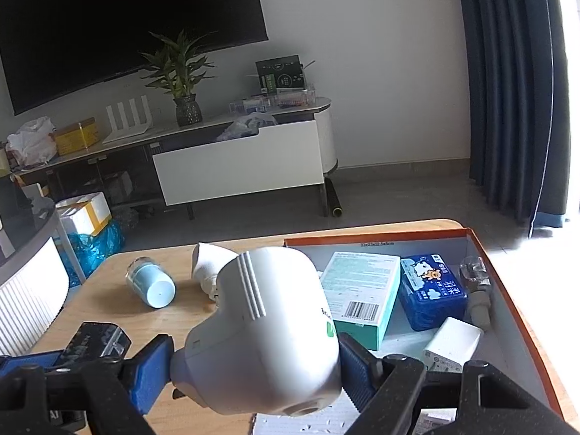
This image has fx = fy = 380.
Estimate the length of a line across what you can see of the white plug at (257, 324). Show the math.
Physical span ≈ 5.3 cm
Opposite edges: (254, 413), (260, 247)
Apparent span = √((260 - 254)² + (413 - 247)²) = 166 px
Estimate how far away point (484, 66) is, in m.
1.12
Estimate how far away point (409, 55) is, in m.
1.33
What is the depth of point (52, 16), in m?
1.32
